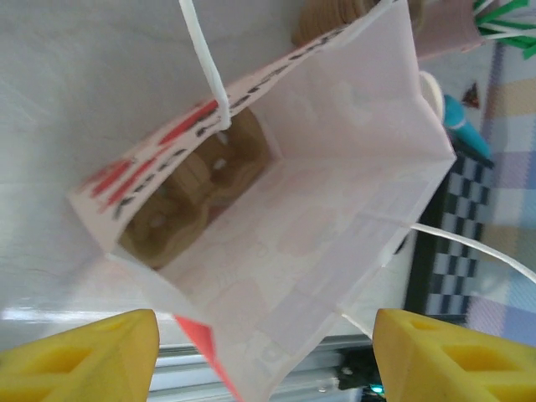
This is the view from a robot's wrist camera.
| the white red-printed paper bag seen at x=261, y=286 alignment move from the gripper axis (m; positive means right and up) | -0.002, -0.087 |
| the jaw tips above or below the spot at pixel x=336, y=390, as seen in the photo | above |
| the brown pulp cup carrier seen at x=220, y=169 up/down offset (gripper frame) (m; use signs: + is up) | -0.066 |
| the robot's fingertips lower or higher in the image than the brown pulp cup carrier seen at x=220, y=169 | lower |
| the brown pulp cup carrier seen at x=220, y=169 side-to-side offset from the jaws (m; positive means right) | -0.051 |
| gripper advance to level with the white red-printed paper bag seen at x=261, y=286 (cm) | 11.9 |
